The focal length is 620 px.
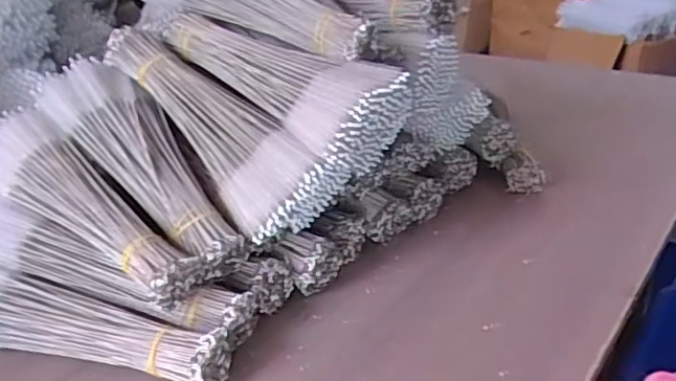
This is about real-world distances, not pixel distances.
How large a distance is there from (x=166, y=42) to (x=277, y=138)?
0.183m

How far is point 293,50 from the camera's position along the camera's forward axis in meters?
0.558

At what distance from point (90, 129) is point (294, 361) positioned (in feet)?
0.890

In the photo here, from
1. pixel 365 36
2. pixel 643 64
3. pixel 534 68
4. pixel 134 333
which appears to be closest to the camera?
pixel 134 333

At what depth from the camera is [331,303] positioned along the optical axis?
1.747 ft

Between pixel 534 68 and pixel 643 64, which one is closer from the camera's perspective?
pixel 534 68

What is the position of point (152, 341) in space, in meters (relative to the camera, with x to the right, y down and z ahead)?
(-0.134, 0.109, 0.451)

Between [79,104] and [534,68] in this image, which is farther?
[534,68]

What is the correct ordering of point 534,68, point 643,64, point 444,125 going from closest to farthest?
point 444,125 < point 534,68 < point 643,64

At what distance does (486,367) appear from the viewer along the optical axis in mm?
455

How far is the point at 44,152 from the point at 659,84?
0.901 metres

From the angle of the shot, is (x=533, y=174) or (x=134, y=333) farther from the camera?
(x=533, y=174)

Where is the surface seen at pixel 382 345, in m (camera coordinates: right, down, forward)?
(0.034, 0.118, 0.474)

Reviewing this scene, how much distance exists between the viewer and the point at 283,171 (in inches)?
19.12

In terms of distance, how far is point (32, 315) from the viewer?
0.476m

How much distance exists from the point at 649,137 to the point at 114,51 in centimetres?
76.3

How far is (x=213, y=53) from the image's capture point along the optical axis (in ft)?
1.859

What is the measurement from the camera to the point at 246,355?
48.2 cm

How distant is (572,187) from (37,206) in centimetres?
56.4

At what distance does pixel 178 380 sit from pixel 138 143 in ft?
0.697

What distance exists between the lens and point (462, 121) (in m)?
0.671

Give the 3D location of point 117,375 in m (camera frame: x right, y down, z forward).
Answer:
(-0.162, 0.135, 0.457)

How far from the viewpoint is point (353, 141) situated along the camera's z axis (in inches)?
19.20
